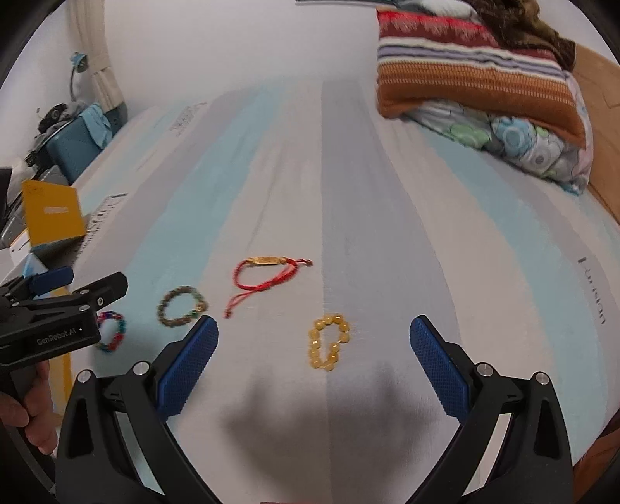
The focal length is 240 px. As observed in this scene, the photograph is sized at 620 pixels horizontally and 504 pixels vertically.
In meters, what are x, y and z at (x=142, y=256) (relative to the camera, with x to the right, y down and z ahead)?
(-0.270, 0.005, 0.299)

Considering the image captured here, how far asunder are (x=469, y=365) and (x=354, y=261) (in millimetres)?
218

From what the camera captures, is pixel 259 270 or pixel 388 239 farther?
pixel 388 239

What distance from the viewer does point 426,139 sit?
21.38 inches

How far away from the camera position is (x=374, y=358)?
207 mm

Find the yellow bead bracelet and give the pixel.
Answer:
(328,346)

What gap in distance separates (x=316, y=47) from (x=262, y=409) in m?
1.154

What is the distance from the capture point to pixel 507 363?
182 millimetres

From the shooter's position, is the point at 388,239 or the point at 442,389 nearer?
the point at 442,389

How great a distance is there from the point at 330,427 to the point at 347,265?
178 mm

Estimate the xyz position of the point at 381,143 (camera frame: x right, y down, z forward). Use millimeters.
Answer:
(155, -261, 513)

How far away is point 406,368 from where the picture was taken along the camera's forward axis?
198 mm

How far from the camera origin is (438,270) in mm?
268

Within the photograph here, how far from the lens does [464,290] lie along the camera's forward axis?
9.74 inches

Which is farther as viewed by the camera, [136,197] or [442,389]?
[136,197]

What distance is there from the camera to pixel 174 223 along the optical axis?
13.62 inches

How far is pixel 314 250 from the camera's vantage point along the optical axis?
0.969 feet

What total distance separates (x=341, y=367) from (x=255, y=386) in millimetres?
82
